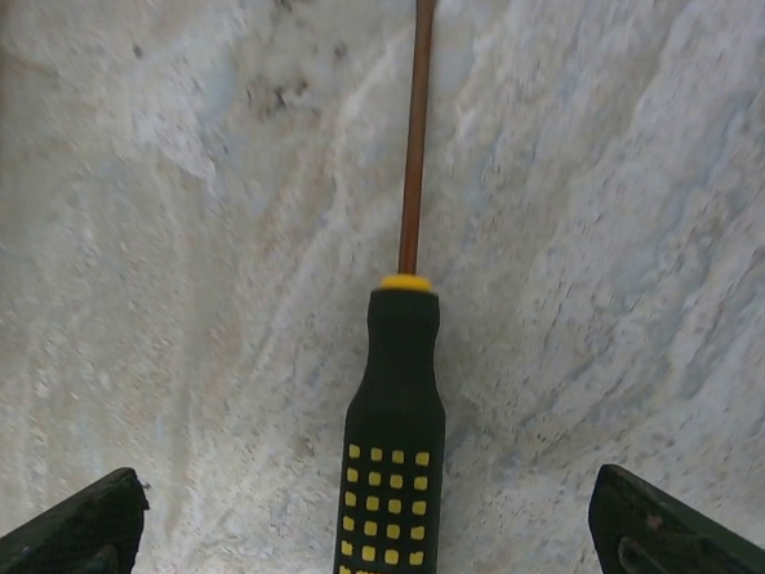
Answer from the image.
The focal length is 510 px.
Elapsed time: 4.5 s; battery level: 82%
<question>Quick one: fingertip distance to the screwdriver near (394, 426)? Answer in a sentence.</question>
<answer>Distance is 26 mm.</answer>
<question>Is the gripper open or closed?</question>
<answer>Open</answer>
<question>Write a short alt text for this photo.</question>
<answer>A screwdriver with a black and yellow handle lies on a mottled stone-like surface between two dark gripper fingers.</answer>
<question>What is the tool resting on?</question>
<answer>It is resting on a pale, mottled surface that looks like stone.</answer>
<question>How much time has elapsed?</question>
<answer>4.5 s</answer>
